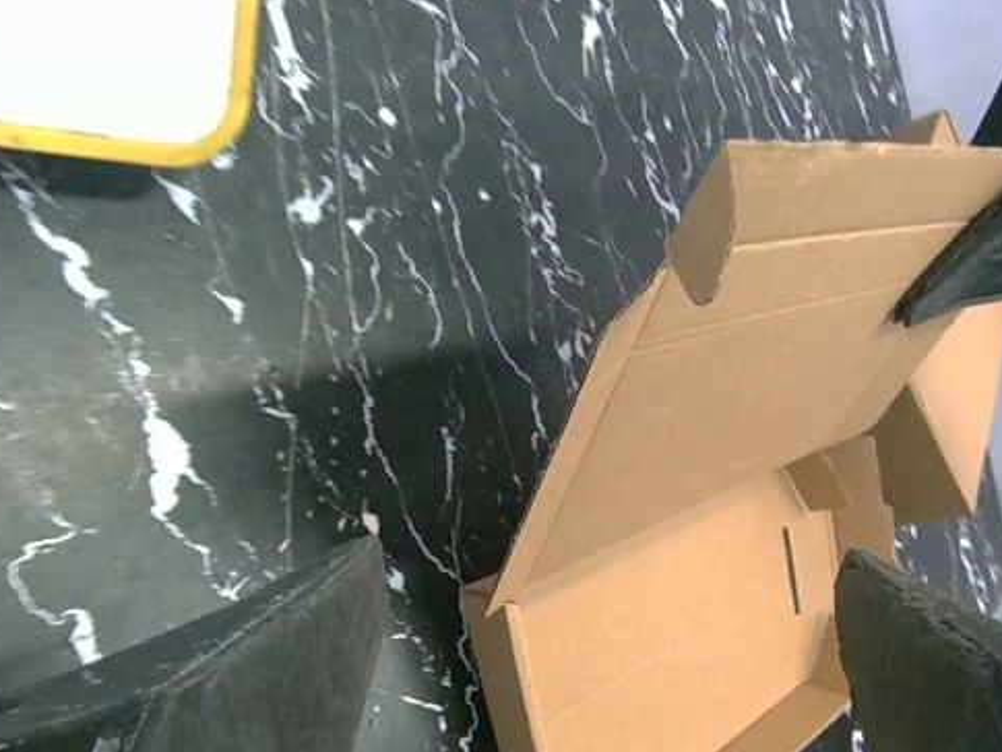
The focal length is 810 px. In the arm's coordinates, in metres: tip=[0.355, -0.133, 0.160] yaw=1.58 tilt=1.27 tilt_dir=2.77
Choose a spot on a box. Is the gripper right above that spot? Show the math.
Box: at (655, 637)
Going straight down, the gripper lands at: (238, 593)
Gap right in the picture ≈ 0.178 m
Gap up in the picture ≈ -0.011 m
Picture right, in the arm's axes = (cos(yaw), sin(yaw)) = (cos(1.58), sin(1.58)) = (-0.009, 1.000)
Picture up, in the arm's axes = (-sin(yaw), cos(yaw)) = (-1.000, -0.009)
Move = gap right × picture right + gap up × picture up = 0.178 × (-0.009, 1.000) + (-0.011) × (-1.000, -0.009) = (0.009, 0.178) m
New position = tip + move = (0.355, -0.133) + (0.009, 0.178) = (0.364, 0.045) m
Distance to move = √(0.009² + 0.178²) = 0.178 m
Lined up (within 0.02 m)? 0.178 ≥ 0.02, so no
